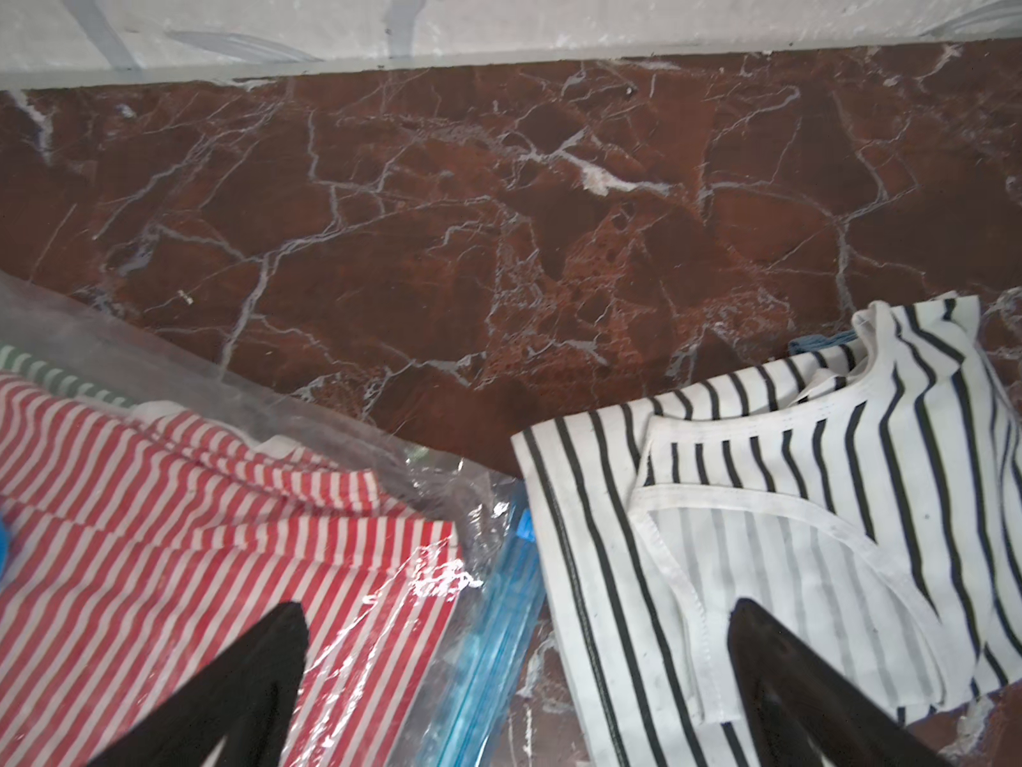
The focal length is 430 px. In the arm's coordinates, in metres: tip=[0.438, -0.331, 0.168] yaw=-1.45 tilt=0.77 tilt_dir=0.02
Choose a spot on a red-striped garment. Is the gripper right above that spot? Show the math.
Red-striped garment: at (168, 531)
Where the gripper would land: (490, 564)
Offset right in the image ~ -0.158 m
Offset up in the image ~ 0.016 m
Image right, in the arm's axes = (cos(yaw), sin(yaw)) = (cos(-1.45), sin(-1.45)) = (0.121, -0.993)
Image up, in the arm's axes = (-sin(yaw), cos(yaw)) = (0.993, 0.121)
Move = offset right * image right + offset up * image up = -0.158 * (0.121, -0.993) + 0.016 * (0.993, 0.121) = (-0.003, 0.159) m
Target = tip + move = (0.438, -0.331) + (-0.003, 0.159) = (0.435, -0.172) m
Distance to move = sqrt((-0.003)**2 + 0.159**2) = 0.159 m
Lined up (within 0.02 m)? 0.159 >= 0.02, so no
